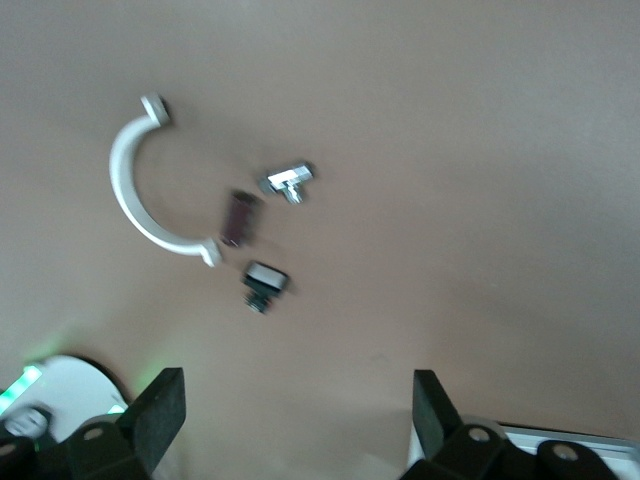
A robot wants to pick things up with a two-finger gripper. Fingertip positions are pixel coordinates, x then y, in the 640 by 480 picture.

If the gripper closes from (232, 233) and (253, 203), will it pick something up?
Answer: No

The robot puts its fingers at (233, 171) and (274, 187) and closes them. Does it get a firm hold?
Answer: No

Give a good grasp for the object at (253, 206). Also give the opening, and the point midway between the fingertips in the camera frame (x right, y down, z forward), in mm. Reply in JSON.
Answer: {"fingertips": [[223, 211], [262, 225]], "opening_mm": 49, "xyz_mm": [-95, -30, 457]}

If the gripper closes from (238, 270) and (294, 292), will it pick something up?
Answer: Yes

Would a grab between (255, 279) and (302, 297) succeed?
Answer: No

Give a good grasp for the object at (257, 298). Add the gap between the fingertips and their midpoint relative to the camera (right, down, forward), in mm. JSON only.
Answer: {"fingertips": [[234, 270], [297, 296]], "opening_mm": 86, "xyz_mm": [-72, 49, 487]}

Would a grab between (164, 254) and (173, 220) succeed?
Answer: Yes

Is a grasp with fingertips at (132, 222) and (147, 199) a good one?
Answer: Yes

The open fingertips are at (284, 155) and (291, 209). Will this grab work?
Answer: Yes

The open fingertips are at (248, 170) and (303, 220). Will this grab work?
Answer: No

